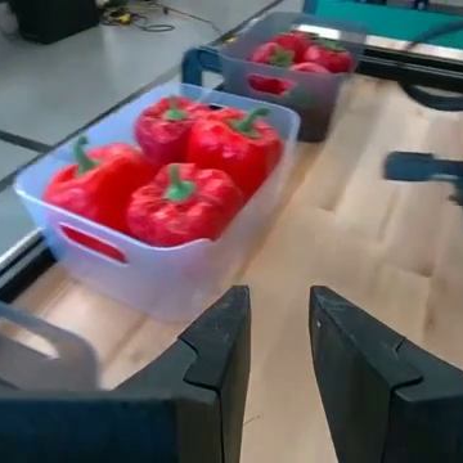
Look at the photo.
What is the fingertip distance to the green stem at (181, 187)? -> Approximately 170 millimetres.
